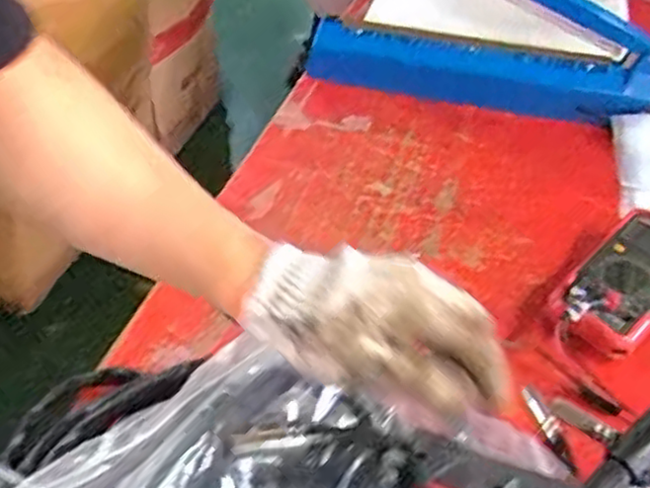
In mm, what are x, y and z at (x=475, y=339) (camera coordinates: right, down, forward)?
(83, 52, 398)

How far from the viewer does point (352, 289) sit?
0.400m

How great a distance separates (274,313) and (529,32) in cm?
75.1

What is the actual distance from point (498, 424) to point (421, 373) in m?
0.228

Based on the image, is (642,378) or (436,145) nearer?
(642,378)

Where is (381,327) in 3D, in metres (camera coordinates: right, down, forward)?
(0.031, 0.046, 0.400)

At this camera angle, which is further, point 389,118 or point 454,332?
point 389,118

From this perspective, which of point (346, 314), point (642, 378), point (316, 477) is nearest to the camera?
point (346, 314)

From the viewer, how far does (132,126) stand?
1.436ft

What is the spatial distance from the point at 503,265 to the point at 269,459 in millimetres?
429

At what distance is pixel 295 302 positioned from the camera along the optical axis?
40.3 cm

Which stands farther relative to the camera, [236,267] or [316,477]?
[316,477]

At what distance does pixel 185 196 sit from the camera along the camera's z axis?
0.431 meters

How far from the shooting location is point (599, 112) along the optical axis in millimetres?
1018

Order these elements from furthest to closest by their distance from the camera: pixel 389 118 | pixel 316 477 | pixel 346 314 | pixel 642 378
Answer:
pixel 389 118 > pixel 642 378 > pixel 316 477 > pixel 346 314

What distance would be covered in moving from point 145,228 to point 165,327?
1.097 ft

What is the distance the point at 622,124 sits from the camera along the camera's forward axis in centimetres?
100.0

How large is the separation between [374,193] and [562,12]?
13.86 inches

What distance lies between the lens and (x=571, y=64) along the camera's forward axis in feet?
3.230

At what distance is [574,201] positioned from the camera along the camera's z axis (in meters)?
0.894

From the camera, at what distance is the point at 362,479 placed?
502 mm

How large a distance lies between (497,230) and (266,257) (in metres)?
0.526

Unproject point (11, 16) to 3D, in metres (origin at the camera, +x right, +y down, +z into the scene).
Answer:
(-0.154, -0.112, 0.347)
